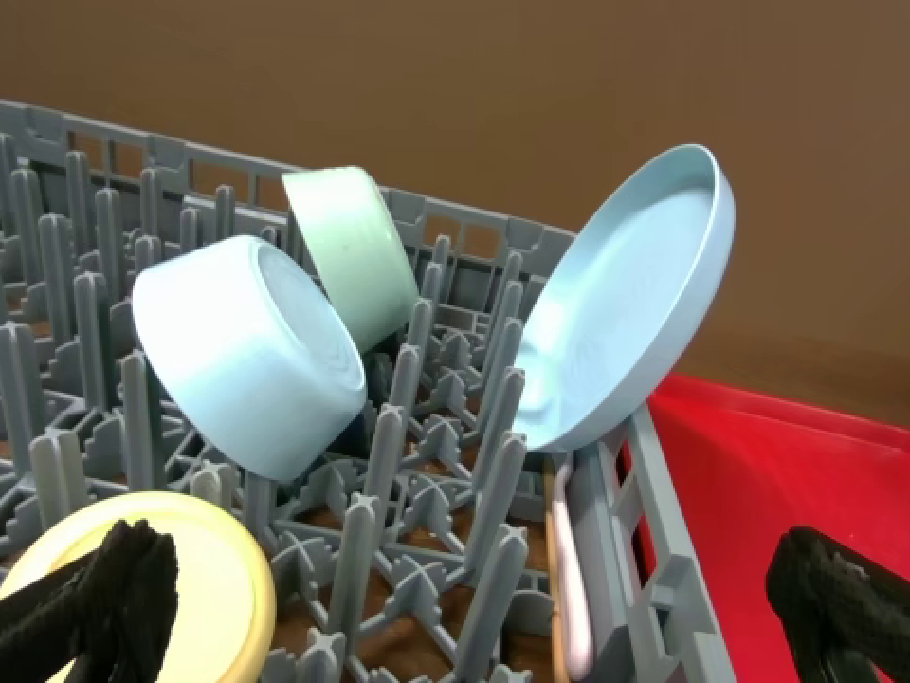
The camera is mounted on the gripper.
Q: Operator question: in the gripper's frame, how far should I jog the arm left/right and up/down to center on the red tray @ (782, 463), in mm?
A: right by 220, down by 200
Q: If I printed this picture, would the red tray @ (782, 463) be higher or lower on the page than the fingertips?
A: higher
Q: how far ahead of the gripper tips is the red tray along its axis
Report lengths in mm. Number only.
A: 288
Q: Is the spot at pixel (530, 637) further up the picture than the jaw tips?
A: no
